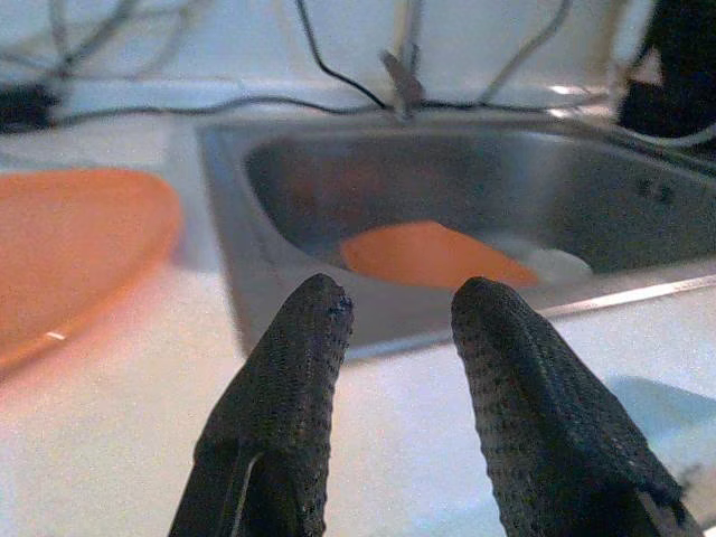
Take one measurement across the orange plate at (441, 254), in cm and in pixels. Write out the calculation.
True span ≈ 19.7 cm
Opposite edges: (341, 245), (517, 262)
Apparent span = √((517 − 341)² + (262 − 245)²) = 177 px
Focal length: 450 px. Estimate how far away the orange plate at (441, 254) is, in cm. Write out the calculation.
Depth = focal length × true span / apparent span = 450 × 19.7 / 177 = 50.1 cm
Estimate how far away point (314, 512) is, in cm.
6.5
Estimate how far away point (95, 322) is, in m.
0.19
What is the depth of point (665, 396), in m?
0.19
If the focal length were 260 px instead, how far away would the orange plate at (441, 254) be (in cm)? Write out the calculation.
Depth = focal length × true span / apparent span = 260 × 19.7 / 177 = 28.9 cm
